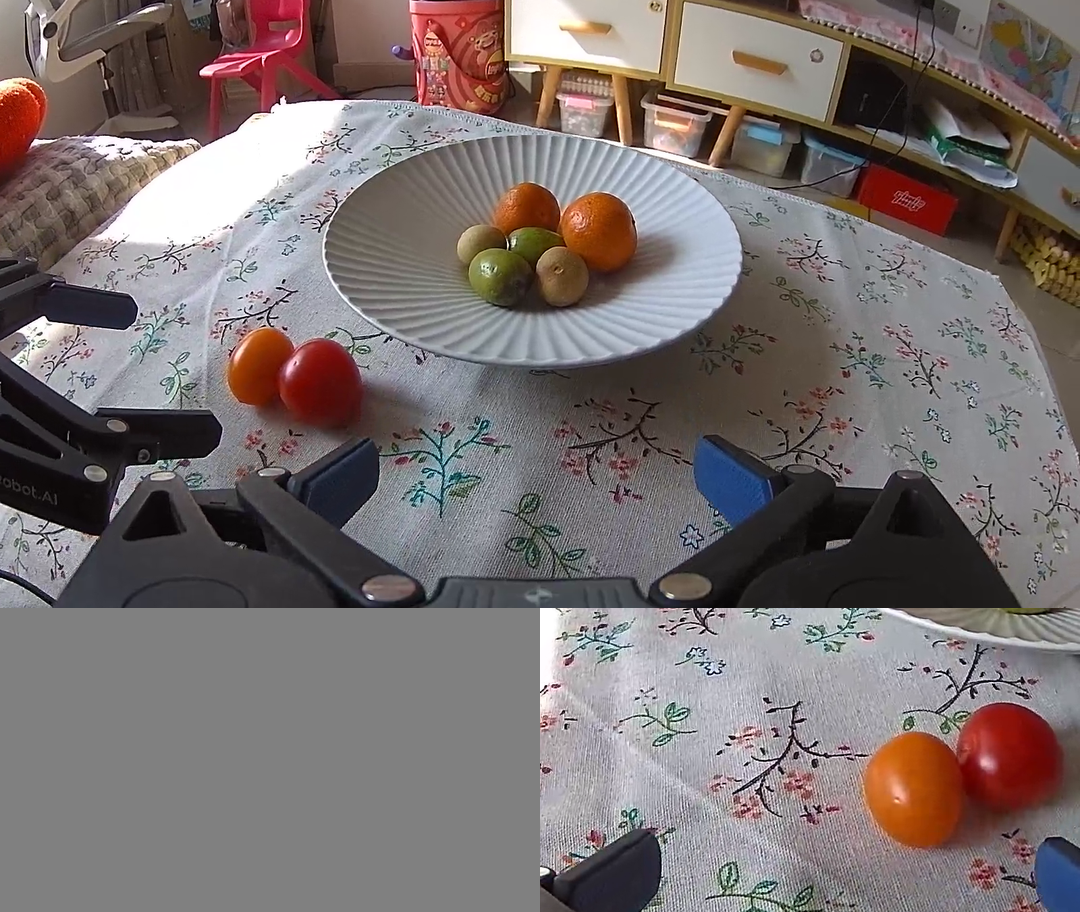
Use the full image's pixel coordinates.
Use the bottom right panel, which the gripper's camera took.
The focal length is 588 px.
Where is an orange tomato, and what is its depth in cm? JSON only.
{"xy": [913, 788], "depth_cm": 17.8}
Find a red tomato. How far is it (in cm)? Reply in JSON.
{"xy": [1009, 755], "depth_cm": 18.4}
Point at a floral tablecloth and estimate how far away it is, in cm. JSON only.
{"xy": [591, 668], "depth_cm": 24.9}
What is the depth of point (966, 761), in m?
0.191
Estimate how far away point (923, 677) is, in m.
0.245
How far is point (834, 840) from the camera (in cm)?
19.0
